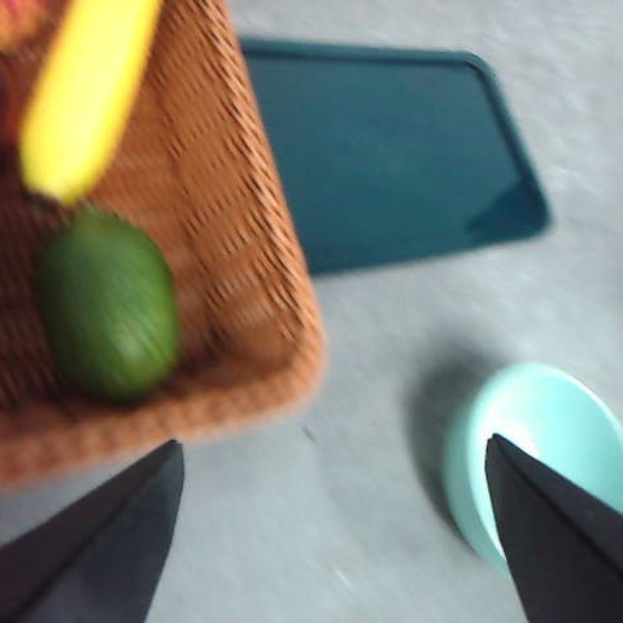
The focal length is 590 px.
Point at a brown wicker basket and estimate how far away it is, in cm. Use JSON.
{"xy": [243, 266], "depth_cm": 29.2}
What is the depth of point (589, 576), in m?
0.081
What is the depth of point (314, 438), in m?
0.324
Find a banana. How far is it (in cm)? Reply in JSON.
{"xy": [85, 92], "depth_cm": 27.2}
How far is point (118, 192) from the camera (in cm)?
31.0
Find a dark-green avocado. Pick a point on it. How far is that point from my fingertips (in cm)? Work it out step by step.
Where the fingertips would meet: pixel (341, 453), depth ~ 12.3 cm
Dark-green avocado: pixel (109, 304), depth ~ 23.5 cm
Ahead = object depth - fingertip depth = 23.5 - 12.3 = 11.2 cm
Right of the fingertips ~ -9.1 cm
Down from the fingertips ~ -3.3 cm
Distance = sqrt(ahead**2 + right**2 + down**2) = sqrt(11.2**2 + (-9.1)**2 + (-3.3)**2) = 14.8 cm
